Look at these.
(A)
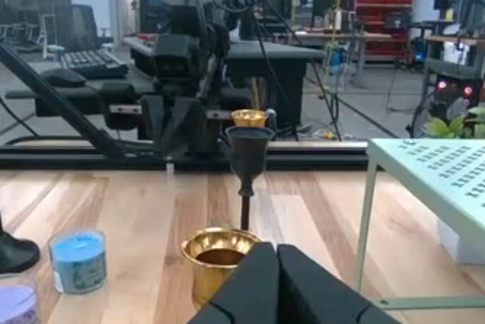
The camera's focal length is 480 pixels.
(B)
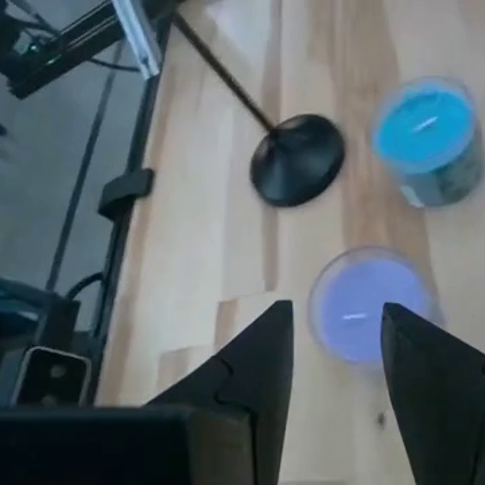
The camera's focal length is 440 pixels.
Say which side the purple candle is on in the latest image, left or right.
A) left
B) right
B
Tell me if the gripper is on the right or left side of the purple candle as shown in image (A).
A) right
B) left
A
